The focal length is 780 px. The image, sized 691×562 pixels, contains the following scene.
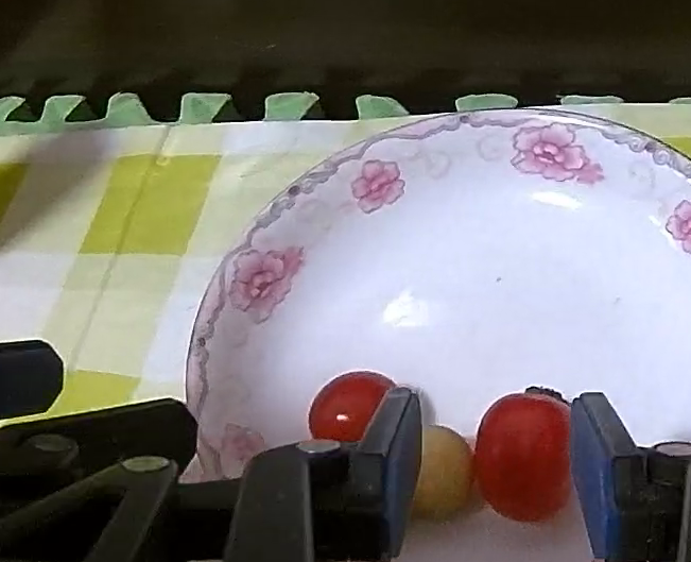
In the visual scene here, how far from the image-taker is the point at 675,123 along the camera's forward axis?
0.294 m

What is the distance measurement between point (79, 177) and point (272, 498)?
31.2 centimetres

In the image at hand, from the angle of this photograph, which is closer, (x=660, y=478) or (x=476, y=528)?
(x=660, y=478)

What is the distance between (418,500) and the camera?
209 mm

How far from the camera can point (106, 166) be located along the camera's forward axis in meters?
0.367

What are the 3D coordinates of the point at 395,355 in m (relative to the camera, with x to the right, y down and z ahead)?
(0.016, 0.025, 0.262)

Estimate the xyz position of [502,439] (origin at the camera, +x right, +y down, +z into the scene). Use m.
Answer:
(0.041, 0.042, 0.206)

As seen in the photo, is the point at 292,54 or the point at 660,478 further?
the point at 292,54

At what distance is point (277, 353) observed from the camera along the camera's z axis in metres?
0.263

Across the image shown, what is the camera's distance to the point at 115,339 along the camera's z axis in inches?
11.86

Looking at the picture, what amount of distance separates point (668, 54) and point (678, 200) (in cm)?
8.6

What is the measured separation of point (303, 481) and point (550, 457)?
12.4 cm

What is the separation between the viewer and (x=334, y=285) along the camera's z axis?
27.9 cm

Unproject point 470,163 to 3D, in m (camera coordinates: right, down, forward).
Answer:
(0.045, -0.043, 0.285)

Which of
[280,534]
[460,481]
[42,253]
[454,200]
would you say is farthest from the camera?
[42,253]

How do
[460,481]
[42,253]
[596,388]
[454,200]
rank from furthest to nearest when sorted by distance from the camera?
1. [42,253]
2. [454,200]
3. [596,388]
4. [460,481]

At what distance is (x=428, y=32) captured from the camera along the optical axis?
1.060ft

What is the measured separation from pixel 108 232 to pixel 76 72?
11.4cm

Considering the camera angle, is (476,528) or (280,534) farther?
(476,528)

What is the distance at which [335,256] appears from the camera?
283mm

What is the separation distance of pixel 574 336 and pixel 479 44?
139 millimetres

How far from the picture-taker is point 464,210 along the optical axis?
28.4 cm
